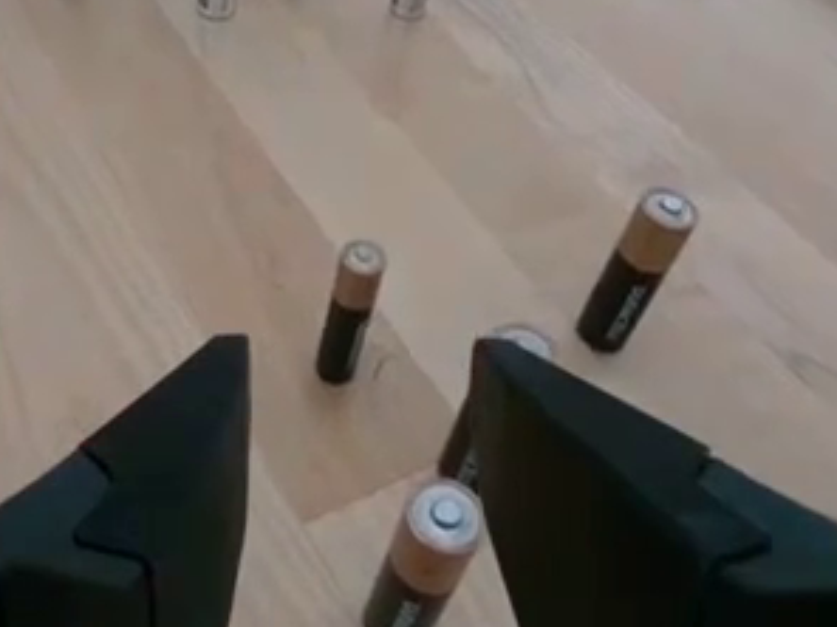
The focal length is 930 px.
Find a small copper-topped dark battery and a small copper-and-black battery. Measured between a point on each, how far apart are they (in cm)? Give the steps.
Small copper-topped dark battery: at (660, 221), depth ≈ 20.7 cm
Small copper-and-black battery: at (434, 546), depth ≈ 14.8 cm
Difference across the image ≈ 8.0 cm
Depth difference = 20.7 − 14.8 = 5.9 cm
Straight-line distance = √(difference across the image² + depth difference²) = √(8.0² + 5.9²) = 9.9 cm
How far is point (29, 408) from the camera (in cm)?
21.0
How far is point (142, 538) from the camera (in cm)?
6.1
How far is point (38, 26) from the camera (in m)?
0.31
